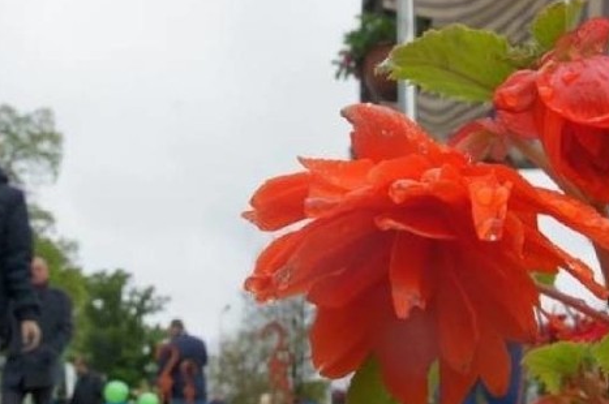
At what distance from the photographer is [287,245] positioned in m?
0.40

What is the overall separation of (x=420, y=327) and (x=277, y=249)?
0.06 meters

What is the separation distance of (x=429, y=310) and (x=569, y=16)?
178 mm

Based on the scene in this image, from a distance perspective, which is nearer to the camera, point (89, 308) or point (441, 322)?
point (441, 322)

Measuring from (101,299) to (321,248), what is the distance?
46.6m

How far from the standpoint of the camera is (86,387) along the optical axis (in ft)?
41.2

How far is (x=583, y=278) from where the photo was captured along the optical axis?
383 millimetres

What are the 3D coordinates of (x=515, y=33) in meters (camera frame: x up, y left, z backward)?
(0.85, -1.06, -5.20)

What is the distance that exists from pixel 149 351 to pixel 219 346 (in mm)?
8732

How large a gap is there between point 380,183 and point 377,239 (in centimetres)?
3

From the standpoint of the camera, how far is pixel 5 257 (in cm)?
397

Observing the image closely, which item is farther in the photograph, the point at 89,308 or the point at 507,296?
the point at 89,308

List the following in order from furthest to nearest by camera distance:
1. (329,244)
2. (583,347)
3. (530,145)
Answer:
(583,347) > (530,145) > (329,244)

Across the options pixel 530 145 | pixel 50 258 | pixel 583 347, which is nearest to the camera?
pixel 530 145

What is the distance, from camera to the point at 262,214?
415 mm

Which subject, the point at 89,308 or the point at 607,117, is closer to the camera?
the point at 607,117

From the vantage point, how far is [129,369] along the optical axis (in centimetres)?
3932

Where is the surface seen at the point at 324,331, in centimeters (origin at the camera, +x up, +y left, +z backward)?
(-5, -1, -41)

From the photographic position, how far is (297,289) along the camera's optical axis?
0.39m

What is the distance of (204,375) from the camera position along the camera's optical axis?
1131 centimetres

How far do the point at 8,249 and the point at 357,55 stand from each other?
1599 mm

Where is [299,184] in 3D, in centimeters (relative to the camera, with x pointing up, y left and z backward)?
(1, 0, -40)

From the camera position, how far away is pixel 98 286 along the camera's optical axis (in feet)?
151
